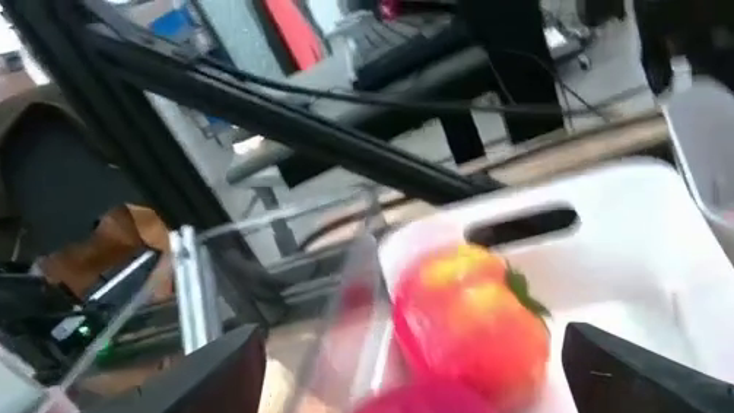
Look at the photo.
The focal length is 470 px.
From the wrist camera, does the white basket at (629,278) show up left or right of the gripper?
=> Right.
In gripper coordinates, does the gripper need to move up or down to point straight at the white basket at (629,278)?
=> Down.
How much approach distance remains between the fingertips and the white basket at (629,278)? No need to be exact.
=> About 14 cm.
